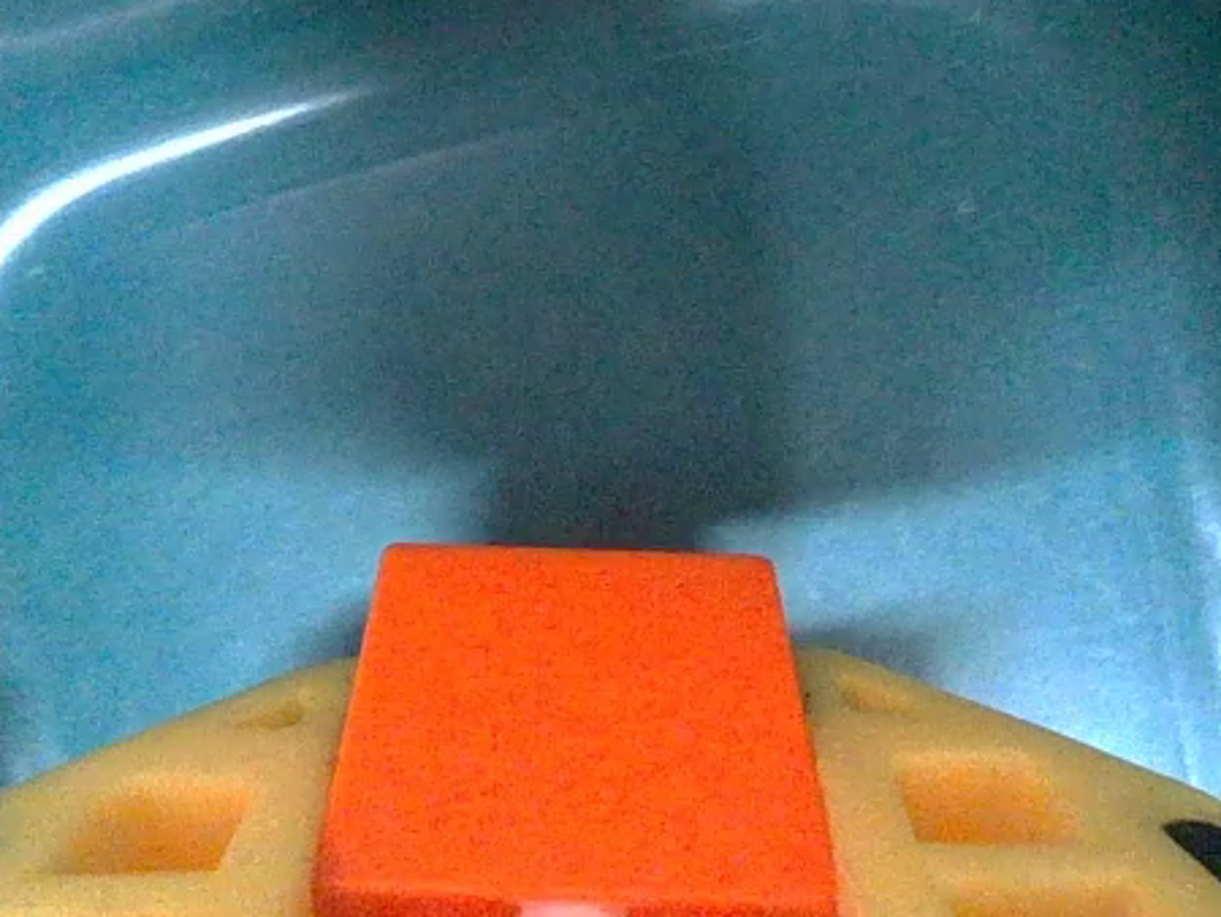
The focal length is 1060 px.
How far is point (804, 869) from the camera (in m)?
0.061
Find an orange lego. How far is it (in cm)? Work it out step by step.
Position in the image: (579, 769)
Endpoints: (340, 752), (812, 752)
Span in the image = 812 − 340 = 472 px
True span ≈ 3.1 cm
Depth = focal length × true span ÷ span in the image = 1060 × 3.1 ÷ 472 = 7.0 cm
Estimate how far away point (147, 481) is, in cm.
11.3
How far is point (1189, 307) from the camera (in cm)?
9.6
